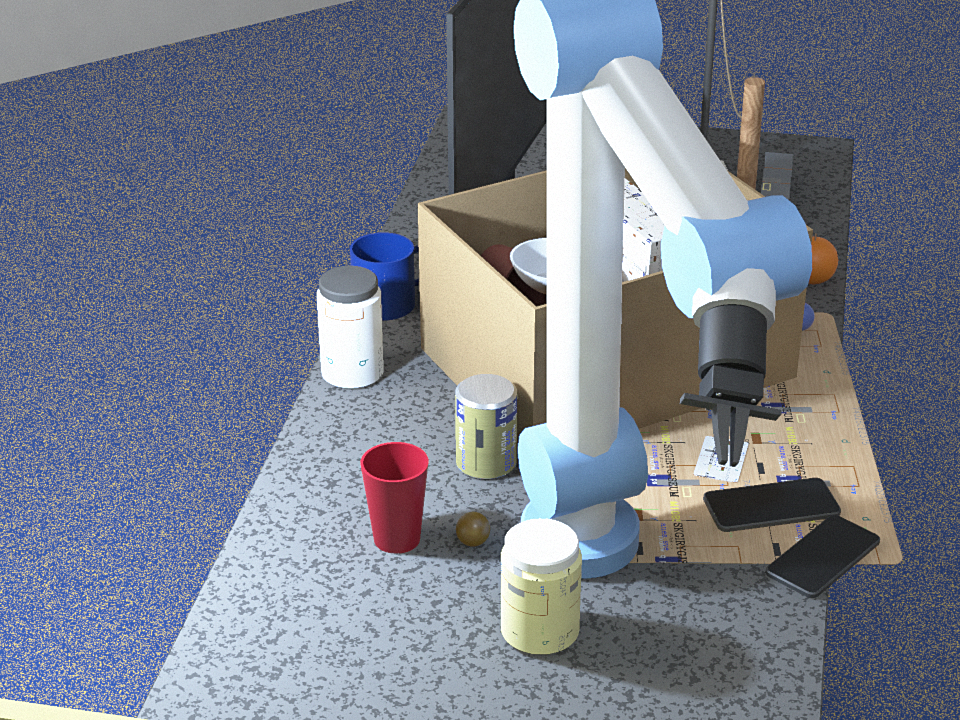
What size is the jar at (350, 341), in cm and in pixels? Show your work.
Physical size ≈ 15.8 cm
Endpoints: (347, 266), (353, 388)
Size in the image = sqrt((353 - 347)^2 + (388 - 266)^2) = 122 px
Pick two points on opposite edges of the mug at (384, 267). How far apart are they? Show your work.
Physical size ≈ 12.6 cm
Endpoints: (383, 233), (386, 320)
Size in the image = sqrt((386 - 383)^2 + (320 - 233)^2) = 87 px
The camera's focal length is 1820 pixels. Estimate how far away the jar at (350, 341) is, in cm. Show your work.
Depth = focal length * physical size / size in the image = 1820 * 15.8 / 122 = 235.7 cm
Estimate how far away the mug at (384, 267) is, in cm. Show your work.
Depth = focal length * physical size / size in the image = 1820 * 12.6 / 87 = 263.6 cm
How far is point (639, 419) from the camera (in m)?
2.284
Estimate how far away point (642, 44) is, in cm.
175.2
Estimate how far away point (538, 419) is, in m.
2.199
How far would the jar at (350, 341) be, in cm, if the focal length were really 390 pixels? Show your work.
Depth = focal length * physical size / size in the image = 390 * 15.8 / 122 = 50.5 cm
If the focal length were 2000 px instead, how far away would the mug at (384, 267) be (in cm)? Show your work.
Depth = focal length * physical size / size in the image = 2000 * 12.6 / 87 = 289.7 cm
